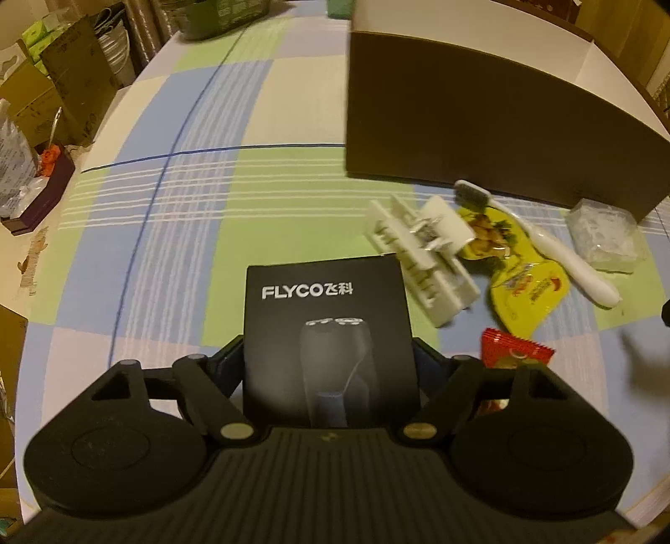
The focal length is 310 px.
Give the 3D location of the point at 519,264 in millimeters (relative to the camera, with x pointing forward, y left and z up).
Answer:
(184, -129, 1)

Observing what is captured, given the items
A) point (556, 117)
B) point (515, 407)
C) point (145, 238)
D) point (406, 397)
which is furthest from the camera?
point (145, 238)

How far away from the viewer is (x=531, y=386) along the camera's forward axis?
7.7 cm

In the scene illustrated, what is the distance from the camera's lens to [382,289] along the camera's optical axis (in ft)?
0.470

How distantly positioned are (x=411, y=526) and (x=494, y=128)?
21.7 centimetres

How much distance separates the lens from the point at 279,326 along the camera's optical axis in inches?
5.39

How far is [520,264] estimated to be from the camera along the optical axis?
184mm

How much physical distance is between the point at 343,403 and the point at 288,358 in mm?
30

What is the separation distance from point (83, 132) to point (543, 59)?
1.206 m

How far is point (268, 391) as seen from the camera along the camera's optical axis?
0.408 feet

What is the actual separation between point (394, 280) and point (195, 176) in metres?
0.198

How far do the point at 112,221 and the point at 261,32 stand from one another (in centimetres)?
36.4

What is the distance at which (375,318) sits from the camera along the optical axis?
0.137 metres

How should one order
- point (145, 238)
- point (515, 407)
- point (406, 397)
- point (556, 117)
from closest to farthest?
point (515, 407) < point (406, 397) < point (556, 117) < point (145, 238)

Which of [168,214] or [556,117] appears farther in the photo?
[168,214]

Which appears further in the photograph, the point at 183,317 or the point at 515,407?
the point at 183,317

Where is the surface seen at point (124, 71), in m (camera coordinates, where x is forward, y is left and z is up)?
(0.964, 0.919, 0.875)

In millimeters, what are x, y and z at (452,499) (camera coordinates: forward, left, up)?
(39, -21, -40)

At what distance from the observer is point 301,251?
0.213 metres

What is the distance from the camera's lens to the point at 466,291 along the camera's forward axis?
0.169 m

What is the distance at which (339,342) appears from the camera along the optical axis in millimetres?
131

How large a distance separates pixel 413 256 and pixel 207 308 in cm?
13.3

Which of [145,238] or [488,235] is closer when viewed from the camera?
[488,235]
